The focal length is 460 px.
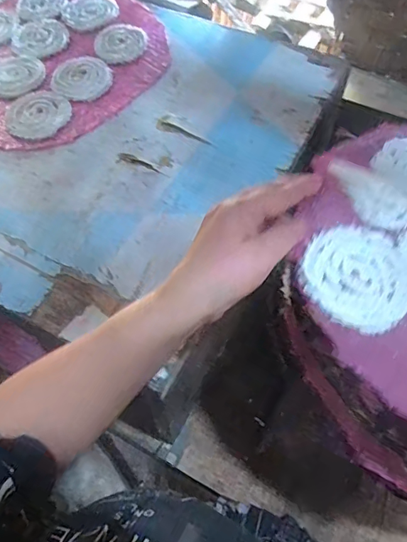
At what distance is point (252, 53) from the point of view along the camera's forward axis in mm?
650

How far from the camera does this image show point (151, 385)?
41.6cm

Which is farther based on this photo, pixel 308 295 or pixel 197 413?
pixel 197 413

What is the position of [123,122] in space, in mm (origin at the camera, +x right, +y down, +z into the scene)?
(-103, -191, 592)

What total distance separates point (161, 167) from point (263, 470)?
1.335ft

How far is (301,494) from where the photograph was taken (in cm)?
58.5

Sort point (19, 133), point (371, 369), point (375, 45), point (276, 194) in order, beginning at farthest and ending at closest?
point (375, 45) → point (19, 133) → point (276, 194) → point (371, 369)

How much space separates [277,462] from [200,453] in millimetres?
101

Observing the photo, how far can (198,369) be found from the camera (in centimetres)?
64.4

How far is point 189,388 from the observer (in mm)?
639

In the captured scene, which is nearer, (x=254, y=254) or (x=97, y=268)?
(x=254, y=254)

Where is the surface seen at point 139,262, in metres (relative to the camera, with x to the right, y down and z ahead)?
(-0.067, -0.009, 0.487)

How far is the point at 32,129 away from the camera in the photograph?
1.889 feet

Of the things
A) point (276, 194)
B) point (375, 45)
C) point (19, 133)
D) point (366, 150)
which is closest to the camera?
point (276, 194)

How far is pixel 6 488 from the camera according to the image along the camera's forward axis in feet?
0.966

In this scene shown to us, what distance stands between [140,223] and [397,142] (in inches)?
10.74

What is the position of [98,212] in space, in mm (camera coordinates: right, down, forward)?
(-118, -65, 516)

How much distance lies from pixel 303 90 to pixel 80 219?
1.092 feet

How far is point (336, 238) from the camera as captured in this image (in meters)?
0.337

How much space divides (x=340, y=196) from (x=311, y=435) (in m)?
0.375

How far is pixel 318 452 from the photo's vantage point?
23.71 inches

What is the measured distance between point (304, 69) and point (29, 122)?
1.204ft
